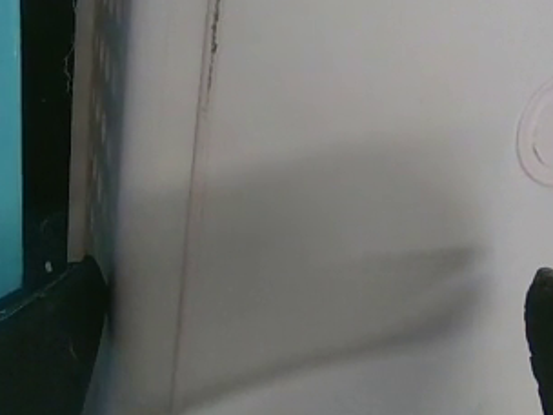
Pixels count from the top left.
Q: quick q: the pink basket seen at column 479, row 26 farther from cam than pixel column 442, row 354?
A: No
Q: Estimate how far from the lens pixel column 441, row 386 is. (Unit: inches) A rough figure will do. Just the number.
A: 7
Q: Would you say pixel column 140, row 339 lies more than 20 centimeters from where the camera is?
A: No
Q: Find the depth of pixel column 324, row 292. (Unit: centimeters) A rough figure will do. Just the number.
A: 15
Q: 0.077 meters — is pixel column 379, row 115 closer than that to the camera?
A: No
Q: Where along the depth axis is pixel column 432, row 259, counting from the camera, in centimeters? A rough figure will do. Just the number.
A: 15
